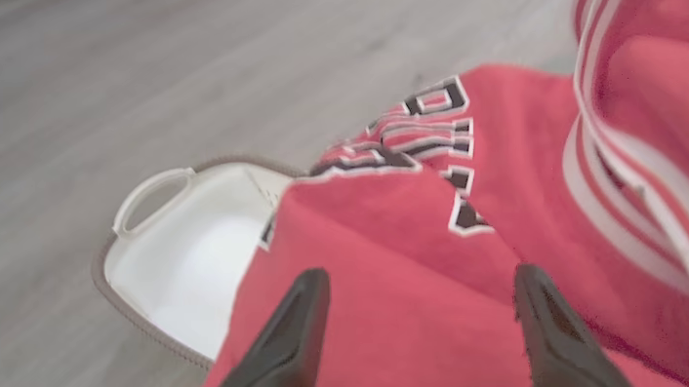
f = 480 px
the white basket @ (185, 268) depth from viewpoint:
59 centimeters
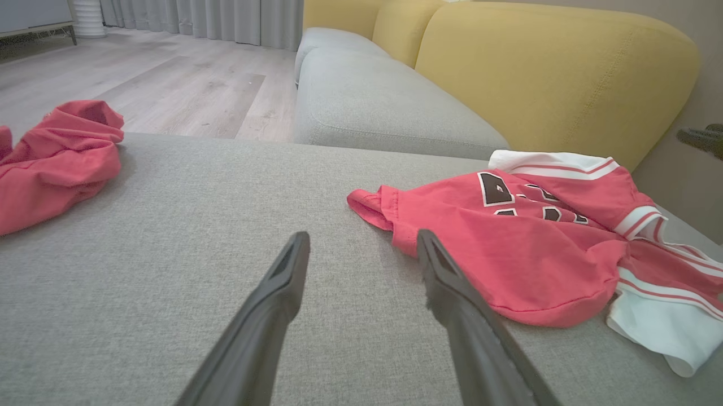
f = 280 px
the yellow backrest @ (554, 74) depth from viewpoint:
67 centimeters
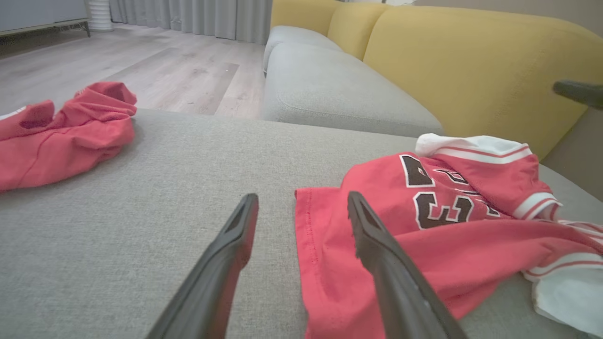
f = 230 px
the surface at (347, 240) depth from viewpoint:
18 centimeters
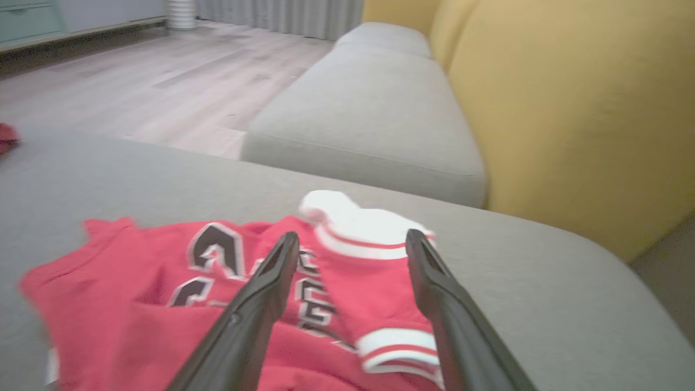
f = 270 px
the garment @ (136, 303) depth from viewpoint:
16 centimeters
